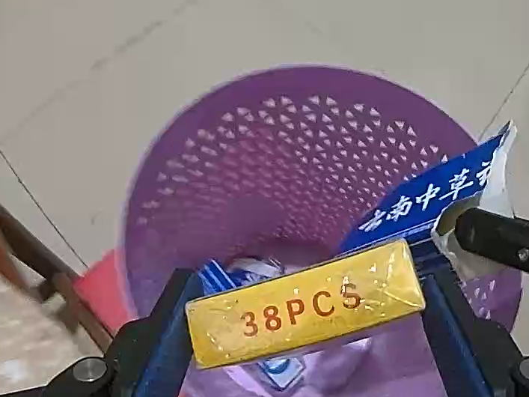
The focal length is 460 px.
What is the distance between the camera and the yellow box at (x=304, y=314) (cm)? Close to 10 cm.
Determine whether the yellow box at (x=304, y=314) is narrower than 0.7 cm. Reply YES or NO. NO
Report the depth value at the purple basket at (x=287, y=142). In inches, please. Estimated at 13 in.
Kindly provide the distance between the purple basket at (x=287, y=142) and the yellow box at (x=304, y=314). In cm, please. Just about 23 cm.
